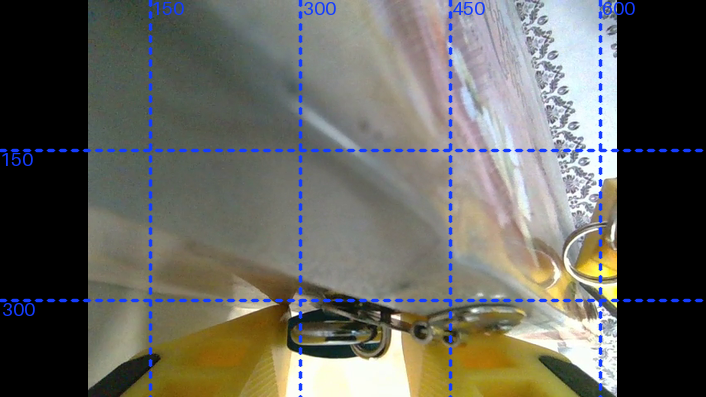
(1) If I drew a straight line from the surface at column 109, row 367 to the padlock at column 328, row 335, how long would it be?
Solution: 5.1 centimeters
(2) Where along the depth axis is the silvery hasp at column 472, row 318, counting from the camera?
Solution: 7.3 centimeters
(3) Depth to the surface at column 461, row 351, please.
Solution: 7.0 centimeters
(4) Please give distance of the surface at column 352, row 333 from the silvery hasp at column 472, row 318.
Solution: 3.1 centimeters
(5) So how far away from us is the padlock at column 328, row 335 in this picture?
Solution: 8.7 centimeters
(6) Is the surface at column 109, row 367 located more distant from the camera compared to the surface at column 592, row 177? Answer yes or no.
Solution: No
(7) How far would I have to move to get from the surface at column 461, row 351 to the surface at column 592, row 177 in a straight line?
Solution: 57.3 centimeters
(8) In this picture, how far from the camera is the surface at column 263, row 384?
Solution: 6.2 centimeters
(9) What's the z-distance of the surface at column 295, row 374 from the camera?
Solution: 11.3 centimeters
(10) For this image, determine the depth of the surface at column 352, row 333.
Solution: 8.6 centimeters
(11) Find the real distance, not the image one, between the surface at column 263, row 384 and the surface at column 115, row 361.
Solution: 4.0 centimeters
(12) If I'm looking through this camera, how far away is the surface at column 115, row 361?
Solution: 7.4 centimeters
